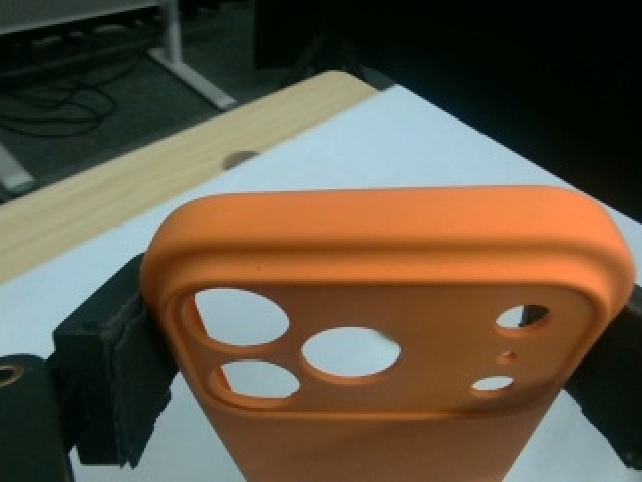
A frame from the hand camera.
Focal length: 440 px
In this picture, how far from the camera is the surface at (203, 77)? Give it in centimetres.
169.7 cm from the camera.
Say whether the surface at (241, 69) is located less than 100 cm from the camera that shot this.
no
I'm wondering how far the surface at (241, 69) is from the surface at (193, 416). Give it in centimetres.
My estimate is 180.4 cm.
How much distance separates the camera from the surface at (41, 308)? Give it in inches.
It's about 11.5 in away.
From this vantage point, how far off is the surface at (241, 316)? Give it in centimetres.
Close to 31.3 cm.
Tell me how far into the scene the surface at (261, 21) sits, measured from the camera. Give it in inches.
Roughly 57.0 in.
